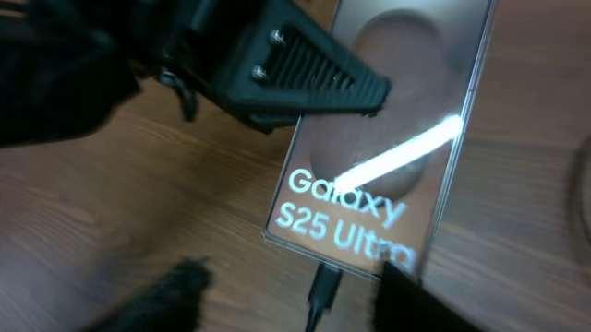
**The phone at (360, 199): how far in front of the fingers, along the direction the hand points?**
4.9 cm

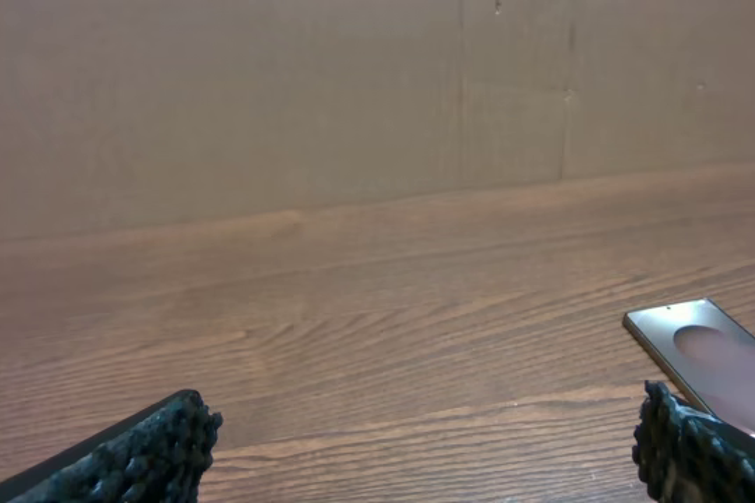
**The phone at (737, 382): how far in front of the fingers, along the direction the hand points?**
16.7 cm

